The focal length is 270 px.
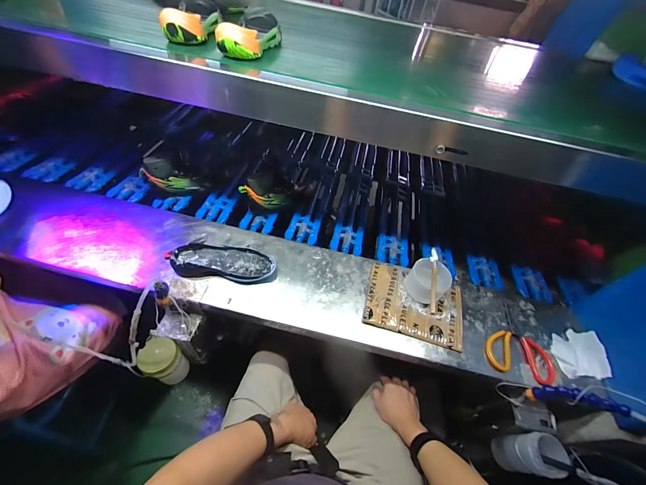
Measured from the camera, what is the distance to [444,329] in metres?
0.66

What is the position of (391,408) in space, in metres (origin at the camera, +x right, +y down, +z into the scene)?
(0.160, 0.388, 0.642)

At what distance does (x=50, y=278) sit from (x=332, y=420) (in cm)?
117.5

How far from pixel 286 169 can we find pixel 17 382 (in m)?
0.91

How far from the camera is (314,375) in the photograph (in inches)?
51.22

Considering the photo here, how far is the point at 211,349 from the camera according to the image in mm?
1231

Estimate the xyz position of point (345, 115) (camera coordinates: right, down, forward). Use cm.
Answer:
(9.4, -53.6, 116.2)

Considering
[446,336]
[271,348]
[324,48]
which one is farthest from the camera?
[271,348]

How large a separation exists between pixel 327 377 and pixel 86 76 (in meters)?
1.41

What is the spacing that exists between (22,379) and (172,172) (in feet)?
1.98

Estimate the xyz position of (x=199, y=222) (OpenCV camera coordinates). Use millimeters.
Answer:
(-353, -57, 782)

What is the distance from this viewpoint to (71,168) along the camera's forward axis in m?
0.94

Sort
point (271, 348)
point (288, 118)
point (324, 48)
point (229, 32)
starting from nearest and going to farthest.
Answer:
point (229, 32)
point (324, 48)
point (288, 118)
point (271, 348)

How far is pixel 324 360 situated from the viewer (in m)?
1.30

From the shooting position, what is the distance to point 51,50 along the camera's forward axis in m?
0.75

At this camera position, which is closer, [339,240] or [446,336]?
[446,336]

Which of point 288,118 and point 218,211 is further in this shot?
point 288,118

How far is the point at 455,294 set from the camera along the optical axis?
2.367 ft

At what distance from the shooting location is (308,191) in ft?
3.10

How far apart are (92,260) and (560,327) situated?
46.28 inches

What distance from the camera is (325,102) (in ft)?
3.63

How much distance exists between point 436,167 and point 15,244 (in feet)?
4.65

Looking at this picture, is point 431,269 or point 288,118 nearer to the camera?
point 431,269
